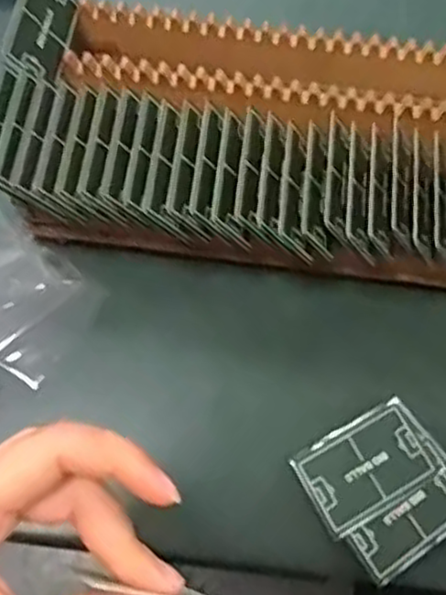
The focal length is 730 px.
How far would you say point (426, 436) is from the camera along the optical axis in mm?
512

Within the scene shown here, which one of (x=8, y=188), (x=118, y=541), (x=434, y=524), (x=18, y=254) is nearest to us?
(x=118, y=541)

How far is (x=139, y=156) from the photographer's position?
45.6 centimetres

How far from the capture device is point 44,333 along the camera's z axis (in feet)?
1.749

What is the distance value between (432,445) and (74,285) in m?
0.276

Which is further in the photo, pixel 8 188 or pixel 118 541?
pixel 8 188

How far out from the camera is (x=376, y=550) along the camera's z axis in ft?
1.605

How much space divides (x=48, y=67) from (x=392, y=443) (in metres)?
0.355

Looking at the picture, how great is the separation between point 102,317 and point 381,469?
0.220m

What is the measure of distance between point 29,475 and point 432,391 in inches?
14.44

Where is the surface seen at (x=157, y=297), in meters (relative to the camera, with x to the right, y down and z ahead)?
(-0.048, -0.001, 0.540)

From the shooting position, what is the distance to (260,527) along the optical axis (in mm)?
501

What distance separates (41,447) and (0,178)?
0.834ft

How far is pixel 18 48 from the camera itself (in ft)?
1.580

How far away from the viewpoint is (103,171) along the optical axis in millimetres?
452

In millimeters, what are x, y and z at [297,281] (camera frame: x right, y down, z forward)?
(56, -13, 551)

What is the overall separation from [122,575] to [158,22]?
1.345 feet

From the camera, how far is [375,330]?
545mm

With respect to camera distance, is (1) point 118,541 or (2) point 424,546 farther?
(2) point 424,546

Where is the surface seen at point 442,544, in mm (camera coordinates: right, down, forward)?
(142, 158, 492)

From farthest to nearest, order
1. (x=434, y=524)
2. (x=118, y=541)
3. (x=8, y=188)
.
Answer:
(x=434, y=524) → (x=8, y=188) → (x=118, y=541)

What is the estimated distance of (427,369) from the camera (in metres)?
0.541
